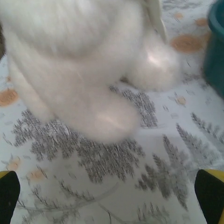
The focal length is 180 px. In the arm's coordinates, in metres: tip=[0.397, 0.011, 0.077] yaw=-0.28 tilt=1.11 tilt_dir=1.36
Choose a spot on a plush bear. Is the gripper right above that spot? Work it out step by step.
Plush bear: at (82, 69)
Spot straight below the gripper: (118, 203)
Gap right in the picture ≈ -0.011 m
Gap up in the picture ≈ 0.063 m
Picture right, in the arm's axes = (cos(yaw), sin(yaw)) = (cos(-0.28), sin(-0.28)) = (0.961, -0.276)
Picture up, in the arm's axes = (-sin(yaw), cos(yaw)) = (0.276, 0.961)
Move = gap right · picture right + gap up · picture up = -0.011 · (0.961, -0.276) + 0.063 · (0.276, 0.961) = (0.007, 0.064) m
Target = tip + move = (0.397, 0.011) + (0.007, 0.064) = (0.404, 0.075) m
Length of the move = √(0.007² + 0.064²) = 0.064 m
Lined up (within 0.02 m)? 0.064 ≥ 0.02, so no
